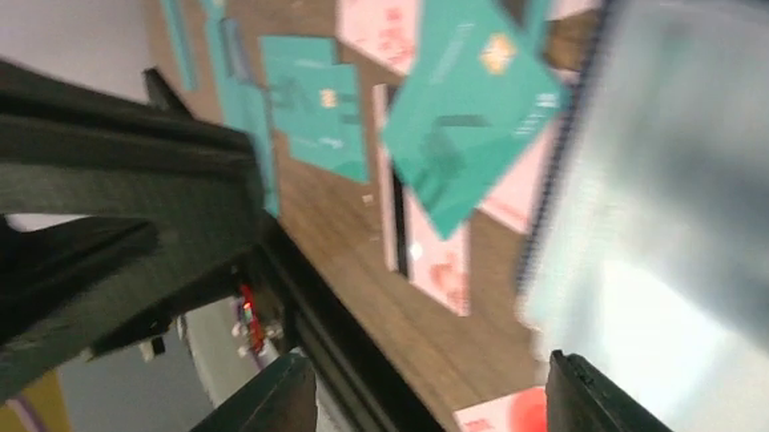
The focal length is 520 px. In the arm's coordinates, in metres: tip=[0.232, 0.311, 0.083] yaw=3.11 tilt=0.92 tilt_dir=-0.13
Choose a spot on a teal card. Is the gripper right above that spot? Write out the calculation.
Teal card: at (474, 103)
Going straight down, the gripper lands at: (591, 299)
Gap right in the image ≈ -0.062 m
Gap up in the image ≈ 0.034 m
Image right, in the arm's axes = (cos(yaw), sin(yaw)) = (cos(3.11), sin(3.11)) = (-1.000, 0.032)
Image up, in the arm's axes = (-sin(yaw), cos(yaw)) = (-0.032, -1.000)
Move = gap right · image right + gap up · image up = -0.062 · (-1.000, 0.032) + 0.034 · (-0.032, -1.000) = (0.061, -0.036) m
Target = tip + move = (0.232, 0.311) + (0.061, -0.036) = (0.293, 0.275) m
Length of the move = √(0.061² + (-0.036)²) = 0.071 m
Lined up (within 0.02 m)? 0.071 ≥ 0.02, so no
